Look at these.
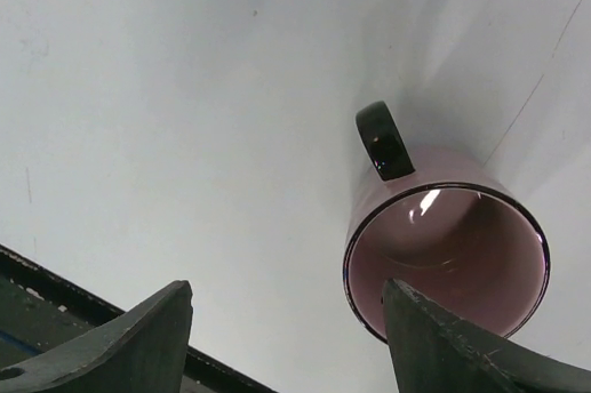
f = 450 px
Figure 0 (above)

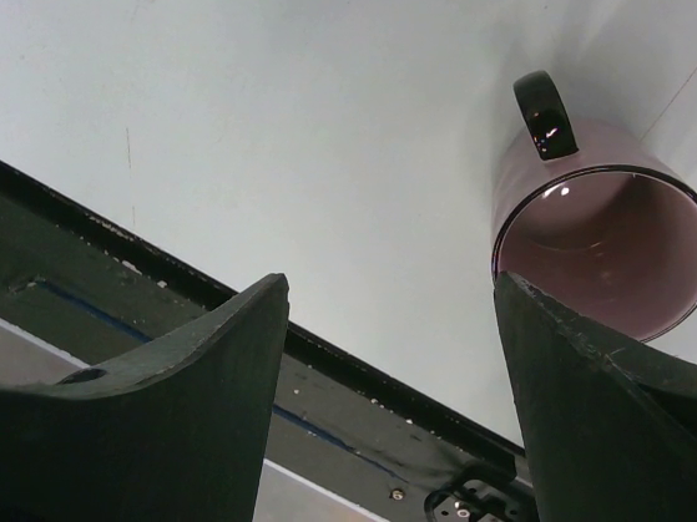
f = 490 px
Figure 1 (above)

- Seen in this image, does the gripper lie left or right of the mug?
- Left.
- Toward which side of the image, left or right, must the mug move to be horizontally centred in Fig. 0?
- Left.
